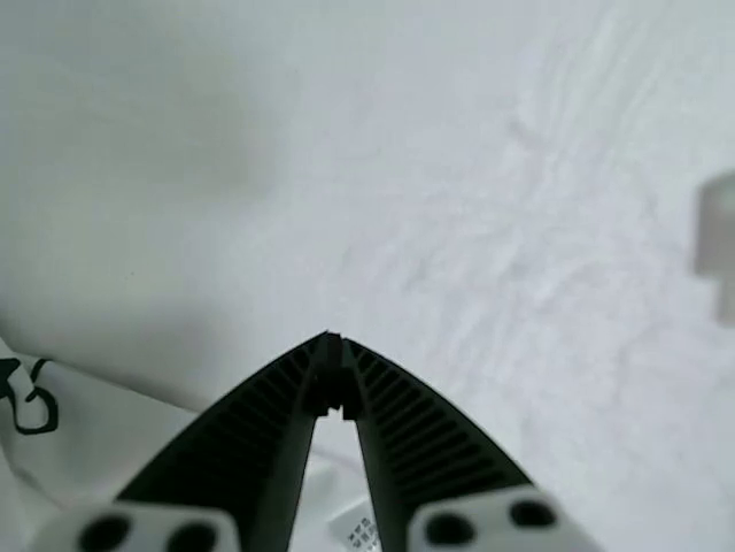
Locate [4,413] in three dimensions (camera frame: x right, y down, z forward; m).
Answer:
(-0.118, 0.045, 0.168)

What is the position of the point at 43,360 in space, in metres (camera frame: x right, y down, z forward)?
(-0.110, 0.029, 0.176)

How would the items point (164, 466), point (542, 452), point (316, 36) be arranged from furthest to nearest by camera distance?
point (542, 452) > point (316, 36) > point (164, 466)

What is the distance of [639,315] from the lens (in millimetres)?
168

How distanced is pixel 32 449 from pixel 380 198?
0.14 m

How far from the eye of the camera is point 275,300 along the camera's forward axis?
171mm

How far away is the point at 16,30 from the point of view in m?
0.15

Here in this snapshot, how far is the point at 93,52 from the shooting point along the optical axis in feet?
0.49

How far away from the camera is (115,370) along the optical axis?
0.594 feet

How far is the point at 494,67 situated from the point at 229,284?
0.10 metres

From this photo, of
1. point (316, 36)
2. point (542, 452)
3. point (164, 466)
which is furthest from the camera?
point (542, 452)

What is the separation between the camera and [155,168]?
0.16m

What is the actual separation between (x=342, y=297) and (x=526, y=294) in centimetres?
5.9

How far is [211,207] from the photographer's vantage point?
0.16m

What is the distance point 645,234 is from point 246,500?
0.14 meters

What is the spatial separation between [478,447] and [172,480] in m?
0.05

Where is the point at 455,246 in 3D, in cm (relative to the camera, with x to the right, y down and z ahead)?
(2.8, -0.9, 16.3)

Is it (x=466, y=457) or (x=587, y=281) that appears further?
(x=587, y=281)

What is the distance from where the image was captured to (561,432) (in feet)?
0.59

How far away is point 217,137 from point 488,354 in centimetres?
11.1

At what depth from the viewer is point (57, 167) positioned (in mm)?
161

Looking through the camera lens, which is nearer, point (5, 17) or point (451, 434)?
point (451, 434)
